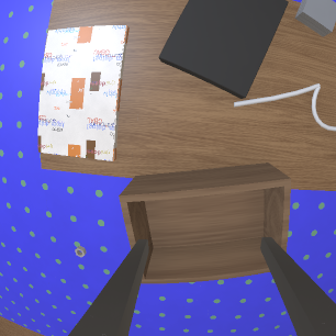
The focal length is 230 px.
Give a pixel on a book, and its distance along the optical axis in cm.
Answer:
[81, 91], 27.6 cm

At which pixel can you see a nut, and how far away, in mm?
(81,249), 339 mm

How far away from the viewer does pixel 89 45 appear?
26.0cm

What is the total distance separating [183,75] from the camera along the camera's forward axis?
0.27 metres

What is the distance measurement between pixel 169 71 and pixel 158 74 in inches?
0.57

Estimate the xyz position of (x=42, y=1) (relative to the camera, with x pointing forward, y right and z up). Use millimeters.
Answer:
(258, -205, 257)

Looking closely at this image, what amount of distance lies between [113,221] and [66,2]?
0.34 metres

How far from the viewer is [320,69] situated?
9.70 inches

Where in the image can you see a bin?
[207, 221]

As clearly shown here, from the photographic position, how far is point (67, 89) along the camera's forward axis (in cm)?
27.7

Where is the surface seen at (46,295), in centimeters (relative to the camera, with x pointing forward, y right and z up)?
(39.4, -26.3, -26.9)

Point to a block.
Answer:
[317, 12]

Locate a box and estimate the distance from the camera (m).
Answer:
[224,31], 0.227 m

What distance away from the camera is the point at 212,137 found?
285mm

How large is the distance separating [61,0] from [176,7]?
17.7cm

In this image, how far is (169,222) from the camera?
1.036ft

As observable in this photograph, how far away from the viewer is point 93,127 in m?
0.29

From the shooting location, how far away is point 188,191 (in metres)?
0.23
